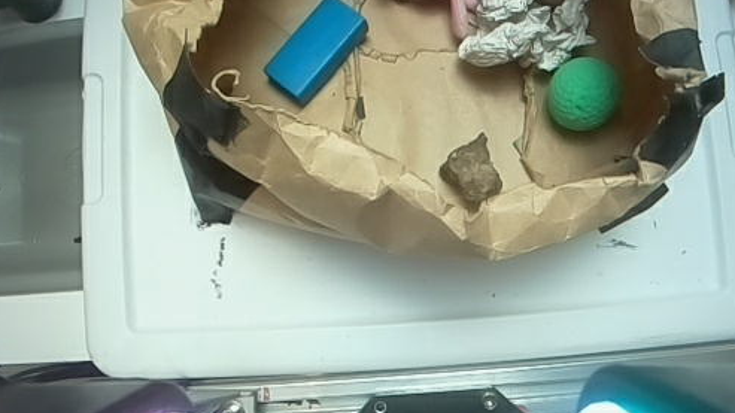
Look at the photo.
Input: Tell me if the block at (334,29) would slide into a 0.5 inches opening without touching the sides. (yes/no)
Output: no
